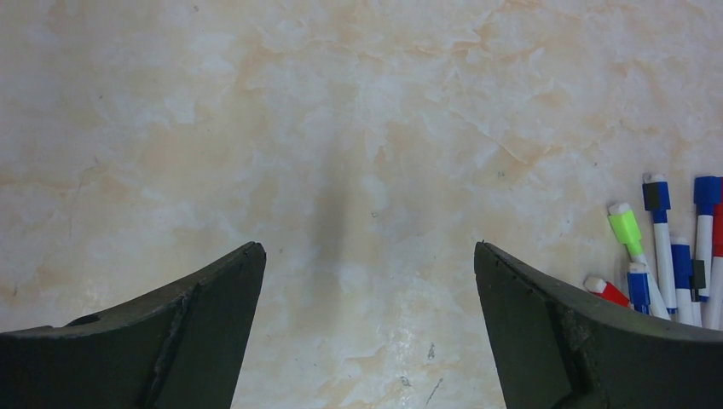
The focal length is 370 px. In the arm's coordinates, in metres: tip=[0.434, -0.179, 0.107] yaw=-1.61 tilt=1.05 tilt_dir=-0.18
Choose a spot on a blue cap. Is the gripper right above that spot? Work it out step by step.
Blue cap: pixel (706, 191)
Going straight down, the gripper lands at: (334, 257)
Offset right in the image ≈ 0.312 m
Offset up in the image ≈ 0.057 m
Image right, in the arm's axes = (cos(yaw), sin(yaw)) = (cos(-1.61), sin(-1.61)) = (-0.039, -0.999)
Image up, in the arm's axes = (-sin(yaw), cos(yaw)) = (0.999, -0.039)
Move = offset right * image right + offset up * image up = 0.312 * (-0.039, -0.999) + 0.057 * (0.999, -0.039) = (0.045, -0.314) m
Target = tip + move = (0.434, -0.179) + (0.045, -0.314) = (0.479, -0.493) m
Distance to move = sqrt(0.045^2 + (-0.314)^2) = 0.317 m
Lined up (within 0.02 m)? 0.317 >= 0.02, so no
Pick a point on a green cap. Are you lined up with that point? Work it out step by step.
Green cap: pixel (621, 217)
Going straight down, the gripper lands at: (334, 257)
Offset right in the image ≈ 0.218 m
Offset up in the image ≈ 0.032 m
Image right, in the arm's axes = (cos(yaw), sin(yaw)) = (cos(-1.61), sin(-1.61)) = (-0.039, -0.999)
Image up, in the arm's axes = (-sin(yaw), cos(yaw)) = (0.999, -0.039)
Move = offset right * image right + offset up * image up = 0.218 * (-0.039, -0.999) + 0.032 * (0.999, -0.039) = (0.023, -0.219) m
Target = tip + move = (0.434, -0.179) + (0.023, -0.219) = (0.457, -0.398) m
Distance to move = sqrt(0.023^2 + (-0.219)^2) = 0.220 m
Lined up (within 0.02 m)? 0.220 >= 0.02, so no
